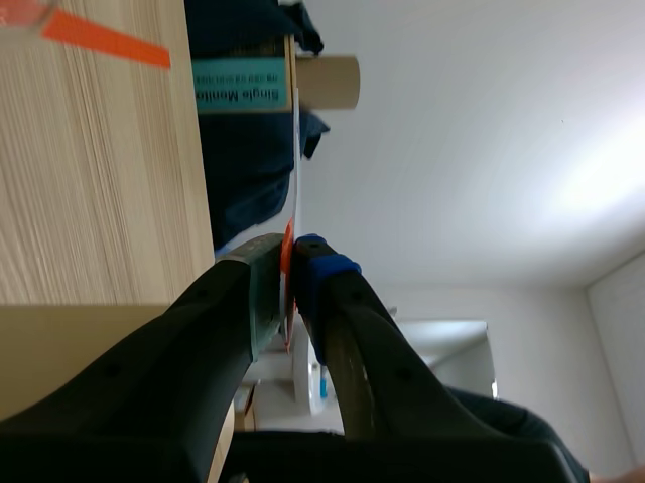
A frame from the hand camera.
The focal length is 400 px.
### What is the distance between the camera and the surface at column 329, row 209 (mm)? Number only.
1715

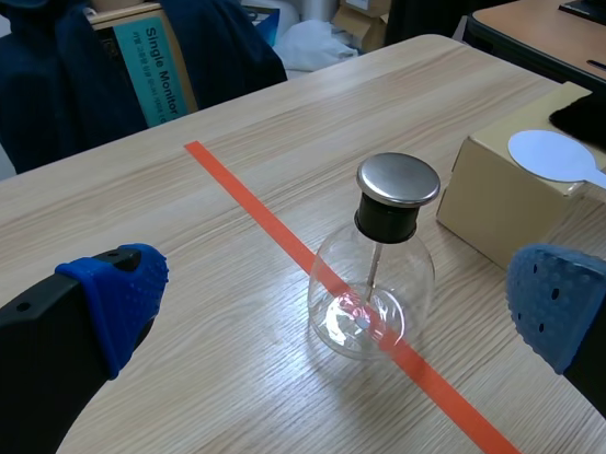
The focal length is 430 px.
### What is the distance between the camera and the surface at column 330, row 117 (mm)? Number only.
583

